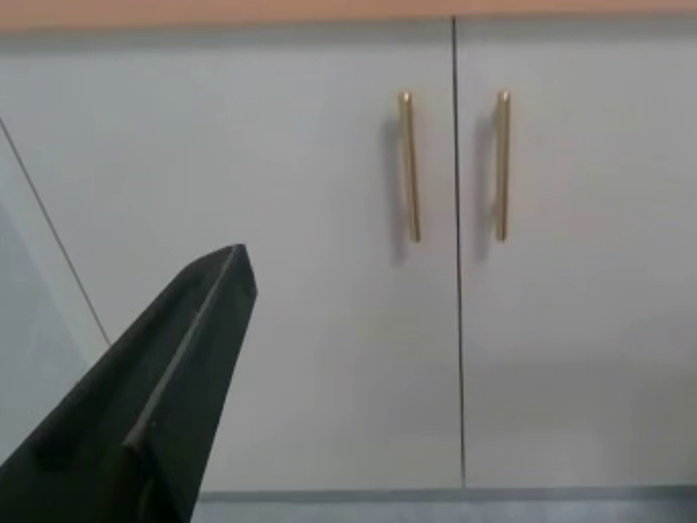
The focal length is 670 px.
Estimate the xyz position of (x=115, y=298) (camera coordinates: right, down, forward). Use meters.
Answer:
(-0.247, 0.041, 0.771)

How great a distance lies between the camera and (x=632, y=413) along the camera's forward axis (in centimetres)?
81.0

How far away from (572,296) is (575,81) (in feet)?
0.818

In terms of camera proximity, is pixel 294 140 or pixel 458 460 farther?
pixel 458 460

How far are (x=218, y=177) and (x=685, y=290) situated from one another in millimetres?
493

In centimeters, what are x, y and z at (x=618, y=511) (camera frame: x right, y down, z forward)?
(42.8, 39.9, 99.3)

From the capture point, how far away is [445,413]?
84.7 cm

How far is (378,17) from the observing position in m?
0.530

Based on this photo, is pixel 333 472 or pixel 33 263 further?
pixel 333 472

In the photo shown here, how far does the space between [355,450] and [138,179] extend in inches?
18.26

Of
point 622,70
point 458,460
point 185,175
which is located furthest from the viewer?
point 458,460

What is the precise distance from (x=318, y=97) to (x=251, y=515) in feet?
2.478

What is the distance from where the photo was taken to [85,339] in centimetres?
81.2

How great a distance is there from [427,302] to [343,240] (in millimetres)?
119

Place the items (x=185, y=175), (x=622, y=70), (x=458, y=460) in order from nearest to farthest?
1. (x=622, y=70)
2. (x=185, y=175)
3. (x=458, y=460)

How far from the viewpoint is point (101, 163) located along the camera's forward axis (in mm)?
660

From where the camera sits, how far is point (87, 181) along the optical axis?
2.217 feet

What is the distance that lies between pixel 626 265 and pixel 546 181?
0.140 m

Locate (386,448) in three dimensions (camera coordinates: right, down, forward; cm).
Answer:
(5.4, 25.5, 90.6)

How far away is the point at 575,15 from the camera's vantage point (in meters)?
0.509

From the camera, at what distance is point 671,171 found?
1.933ft

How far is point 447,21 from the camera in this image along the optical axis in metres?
0.529

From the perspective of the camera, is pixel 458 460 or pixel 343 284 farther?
pixel 458 460
